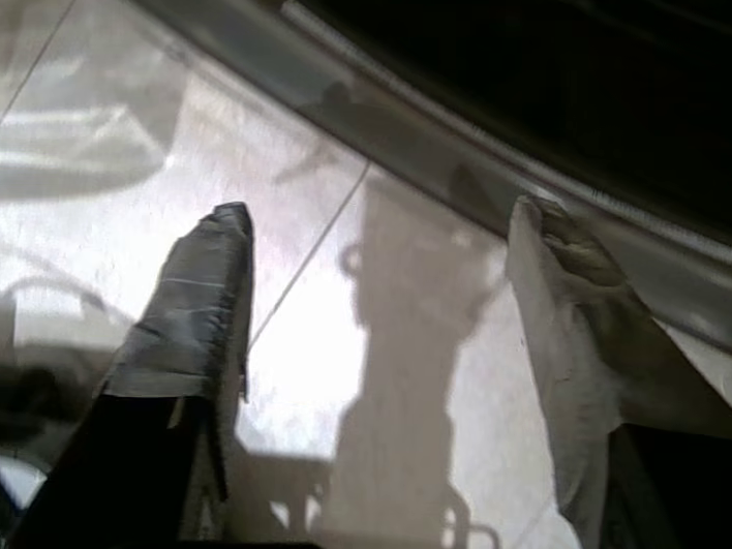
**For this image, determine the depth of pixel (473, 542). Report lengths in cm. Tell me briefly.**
Roughly 69.4 centimetres from the viewpoint.

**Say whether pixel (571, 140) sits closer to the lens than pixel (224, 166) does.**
yes

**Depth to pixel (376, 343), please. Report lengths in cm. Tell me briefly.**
Roughly 67.3 centimetres from the viewpoint.

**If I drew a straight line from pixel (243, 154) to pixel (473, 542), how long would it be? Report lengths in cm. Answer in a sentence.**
My estimate is 45.3 centimetres.

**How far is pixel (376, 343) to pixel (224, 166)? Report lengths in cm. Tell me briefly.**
Best guess: 23.1 centimetres.

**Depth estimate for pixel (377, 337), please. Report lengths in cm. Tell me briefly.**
Depth: 67.2 centimetres.

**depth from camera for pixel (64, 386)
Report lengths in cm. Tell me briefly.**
Approximately 67.4 centimetres.

